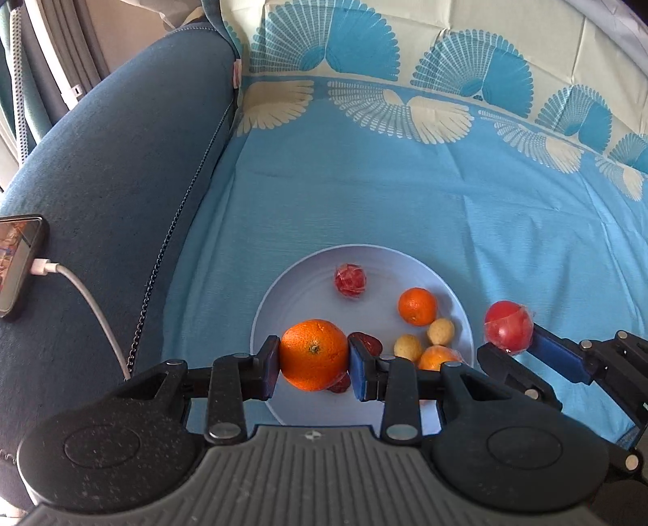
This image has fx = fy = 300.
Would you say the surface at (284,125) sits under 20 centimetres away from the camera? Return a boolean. false
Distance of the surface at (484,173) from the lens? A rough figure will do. 39 centimetres
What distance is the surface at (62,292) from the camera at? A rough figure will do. 15 centimetres
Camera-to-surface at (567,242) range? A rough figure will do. 33 centimetres
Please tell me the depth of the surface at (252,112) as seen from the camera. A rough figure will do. 46 centimetres
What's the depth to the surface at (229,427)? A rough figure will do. 6 centimetres
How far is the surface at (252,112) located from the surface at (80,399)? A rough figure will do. 48 centimetres
